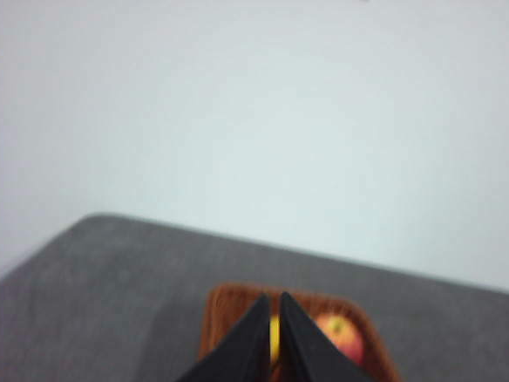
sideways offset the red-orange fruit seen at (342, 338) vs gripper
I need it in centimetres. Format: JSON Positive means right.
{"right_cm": 6.8}
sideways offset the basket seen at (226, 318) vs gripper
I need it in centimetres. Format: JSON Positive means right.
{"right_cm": -5.7}
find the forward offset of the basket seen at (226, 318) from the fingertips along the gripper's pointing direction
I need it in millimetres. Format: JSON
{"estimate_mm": 275}
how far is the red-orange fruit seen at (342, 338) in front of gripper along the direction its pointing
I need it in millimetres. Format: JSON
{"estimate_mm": 226}
